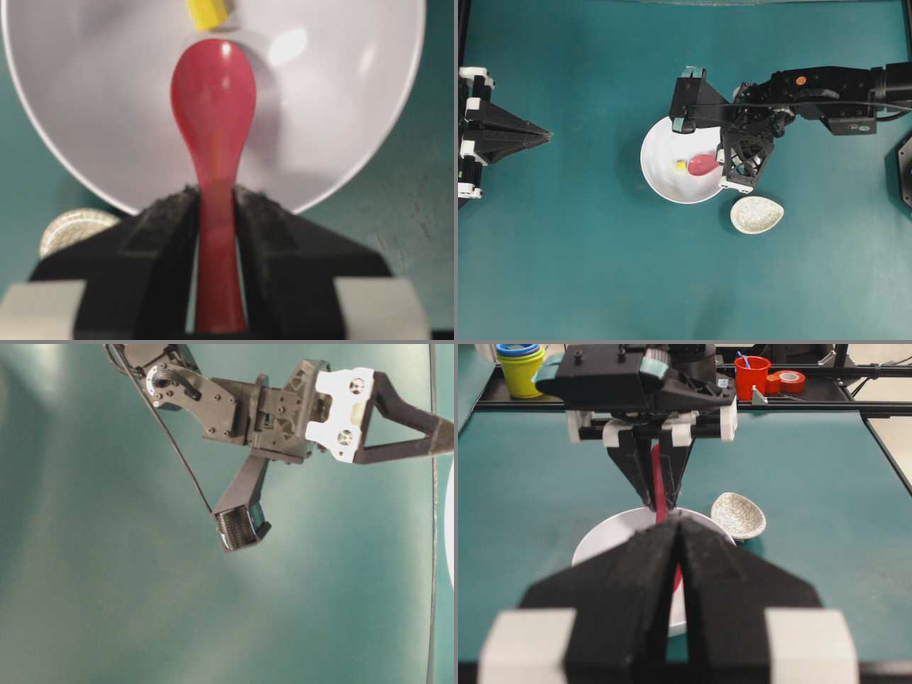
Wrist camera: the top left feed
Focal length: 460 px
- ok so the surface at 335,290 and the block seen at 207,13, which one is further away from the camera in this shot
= block seen at 207,13
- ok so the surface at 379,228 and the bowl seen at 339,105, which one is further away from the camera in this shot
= surface at 379,228
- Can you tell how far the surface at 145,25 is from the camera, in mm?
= 216
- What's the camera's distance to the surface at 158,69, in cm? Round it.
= 22
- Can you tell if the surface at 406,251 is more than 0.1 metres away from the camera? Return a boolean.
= true
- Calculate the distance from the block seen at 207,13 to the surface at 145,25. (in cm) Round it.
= 3
